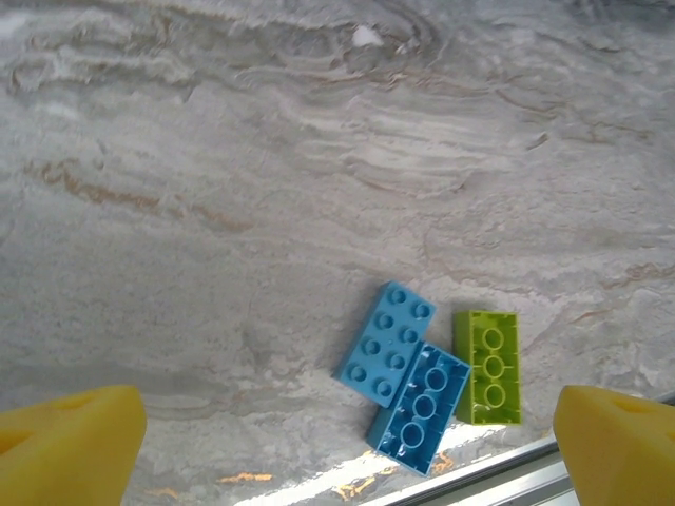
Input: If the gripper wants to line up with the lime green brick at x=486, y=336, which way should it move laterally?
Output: Right.
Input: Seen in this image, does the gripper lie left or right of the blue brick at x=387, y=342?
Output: Left.
